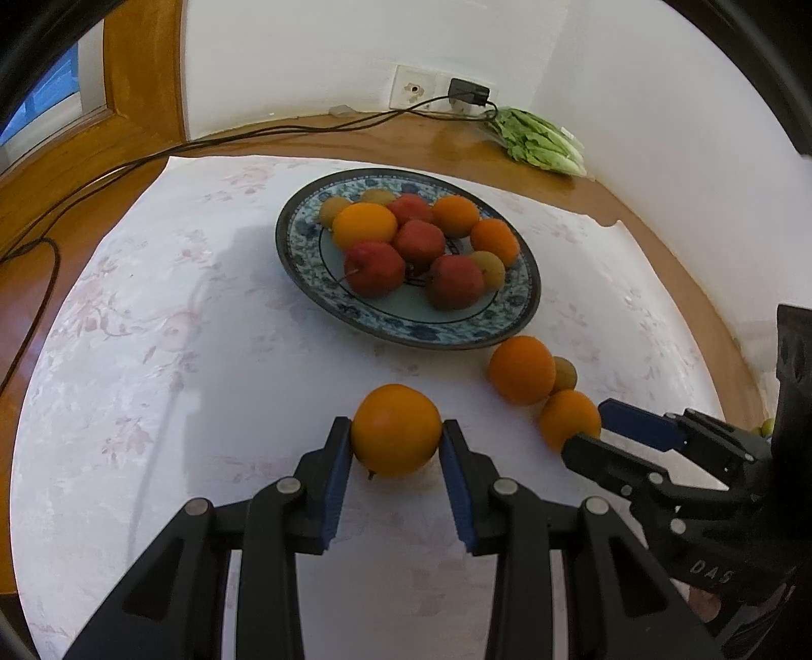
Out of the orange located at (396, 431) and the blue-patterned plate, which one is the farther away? The blue-patterned plate, it's more distant.
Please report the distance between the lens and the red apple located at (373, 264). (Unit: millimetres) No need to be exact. I'd estimate 150 mm.
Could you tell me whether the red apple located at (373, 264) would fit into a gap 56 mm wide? Yes.
